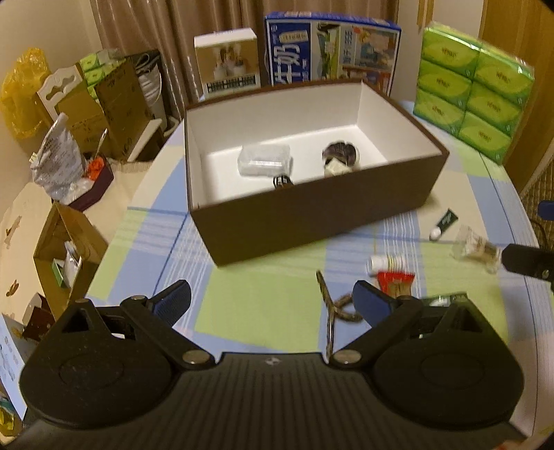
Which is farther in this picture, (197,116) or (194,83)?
(194,83)

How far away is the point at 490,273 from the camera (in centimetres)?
28.6

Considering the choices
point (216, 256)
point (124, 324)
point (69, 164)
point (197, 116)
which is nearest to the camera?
point (124, 324)

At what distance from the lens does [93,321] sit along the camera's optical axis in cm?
6.7

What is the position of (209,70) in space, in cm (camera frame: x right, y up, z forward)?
(-13.3, 31.6, 47.2)

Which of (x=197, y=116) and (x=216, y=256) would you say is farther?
(x=197, y=116)

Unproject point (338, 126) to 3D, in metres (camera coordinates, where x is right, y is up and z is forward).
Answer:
(0.139, 0.194, 0.504)

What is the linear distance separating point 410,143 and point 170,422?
436mm

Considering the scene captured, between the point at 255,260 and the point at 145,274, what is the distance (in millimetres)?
159

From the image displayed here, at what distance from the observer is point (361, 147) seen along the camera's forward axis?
18.37 inches

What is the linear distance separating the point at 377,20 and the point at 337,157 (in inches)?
13.72

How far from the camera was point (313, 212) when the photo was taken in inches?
11.65

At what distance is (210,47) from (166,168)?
0.265 m

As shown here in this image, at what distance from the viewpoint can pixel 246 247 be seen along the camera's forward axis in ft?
1.032

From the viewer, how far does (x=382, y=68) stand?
44.5cm

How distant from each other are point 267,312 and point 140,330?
238 mm

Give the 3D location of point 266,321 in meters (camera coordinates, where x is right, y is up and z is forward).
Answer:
(-0.006, -0.119, 0.287)

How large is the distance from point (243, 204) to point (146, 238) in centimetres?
20.9

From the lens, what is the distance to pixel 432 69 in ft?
1.365

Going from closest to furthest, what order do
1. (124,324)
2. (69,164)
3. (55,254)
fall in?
(124,324) < (55,254) < (69,164)

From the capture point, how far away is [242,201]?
0.250 meters

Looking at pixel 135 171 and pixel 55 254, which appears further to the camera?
pixel 135 171

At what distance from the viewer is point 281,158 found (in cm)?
42.1
